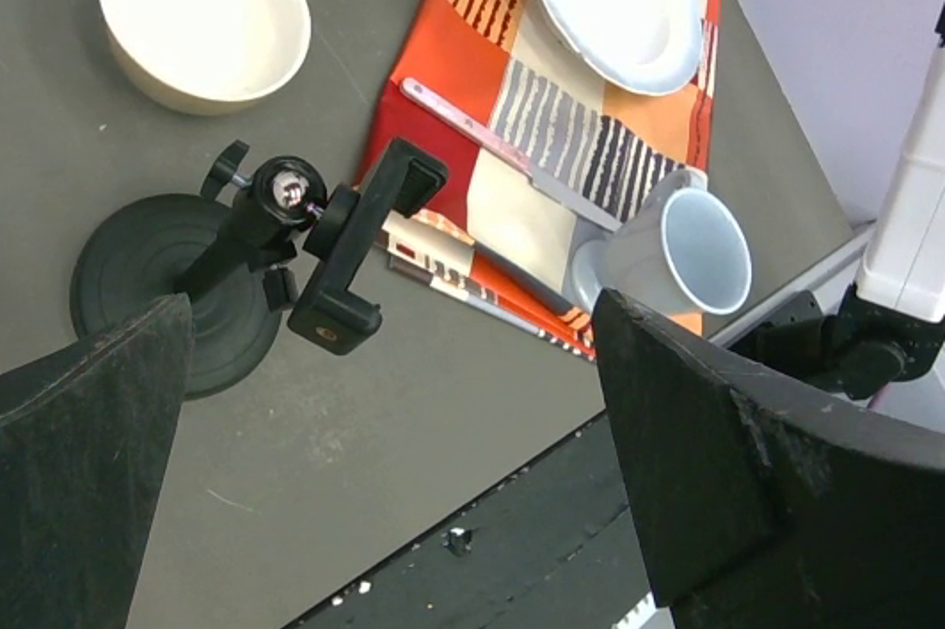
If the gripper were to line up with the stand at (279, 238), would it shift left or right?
It's left for the stand at (279, 238).
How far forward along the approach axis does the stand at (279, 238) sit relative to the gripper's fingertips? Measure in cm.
About 7.1 centimeters.
